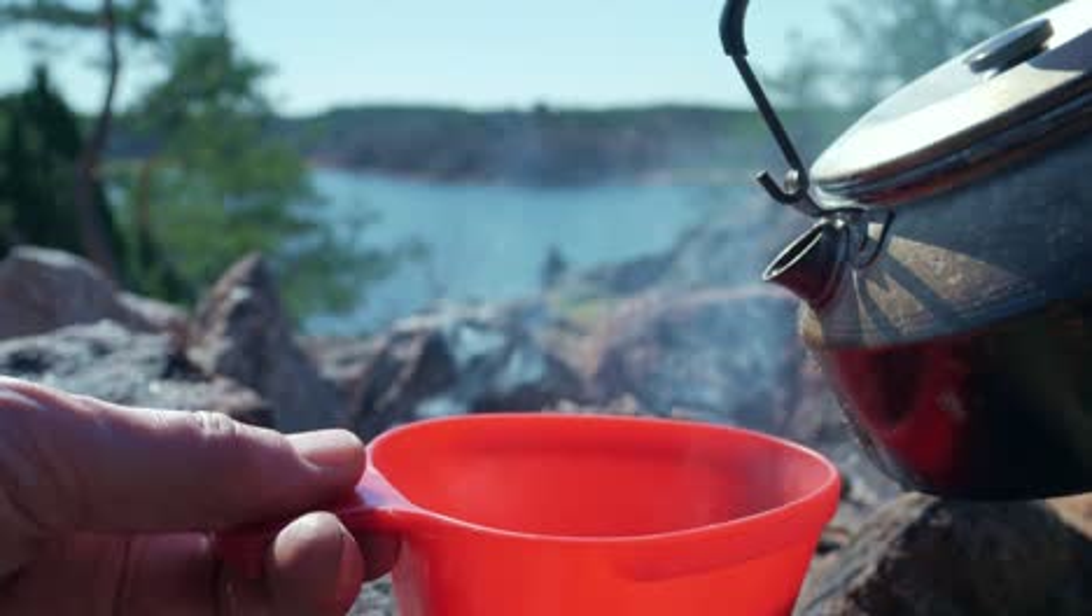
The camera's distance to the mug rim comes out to 312mm.
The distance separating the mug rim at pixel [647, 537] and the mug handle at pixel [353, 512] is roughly 58mm.
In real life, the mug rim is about 93mm long.
